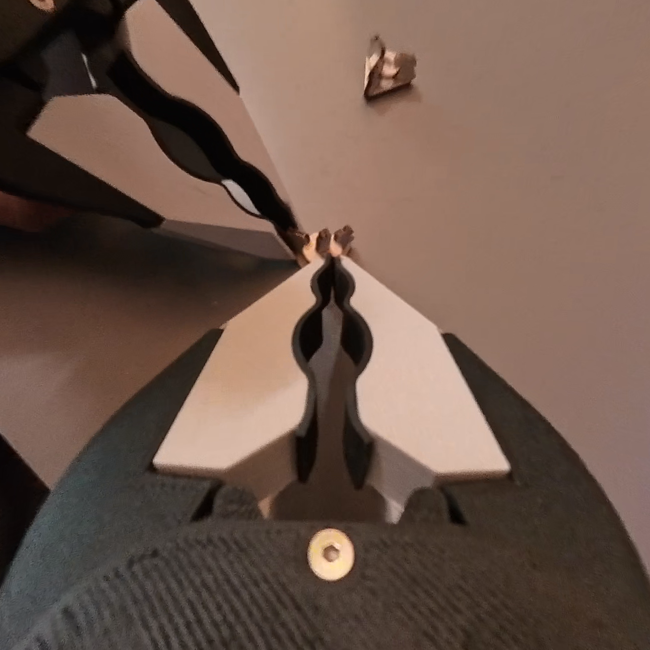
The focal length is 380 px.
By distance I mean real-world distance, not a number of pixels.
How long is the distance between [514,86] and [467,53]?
0.035 m

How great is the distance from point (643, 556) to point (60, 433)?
23.7 cm

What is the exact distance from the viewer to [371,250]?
0.183m

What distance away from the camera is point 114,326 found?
169 mm

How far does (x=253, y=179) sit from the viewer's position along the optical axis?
0.149 m

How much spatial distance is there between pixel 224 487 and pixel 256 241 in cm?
11.0

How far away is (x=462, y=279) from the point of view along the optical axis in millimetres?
181

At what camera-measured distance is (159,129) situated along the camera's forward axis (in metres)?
0.148

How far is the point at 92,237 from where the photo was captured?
17.8cm

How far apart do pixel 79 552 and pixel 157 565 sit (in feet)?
0.046

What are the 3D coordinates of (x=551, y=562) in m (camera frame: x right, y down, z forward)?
(0.031, 0.032, 0.055)

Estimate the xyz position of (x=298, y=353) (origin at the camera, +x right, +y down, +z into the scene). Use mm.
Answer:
(-6, 6, 93)

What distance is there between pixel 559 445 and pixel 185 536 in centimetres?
6.3

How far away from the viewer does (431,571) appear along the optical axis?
0.168 feet

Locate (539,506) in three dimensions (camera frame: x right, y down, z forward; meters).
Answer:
(0.033, 0.027, 0.061)

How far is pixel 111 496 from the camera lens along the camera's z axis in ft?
0.208

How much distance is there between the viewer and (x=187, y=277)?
17.5 centimetres
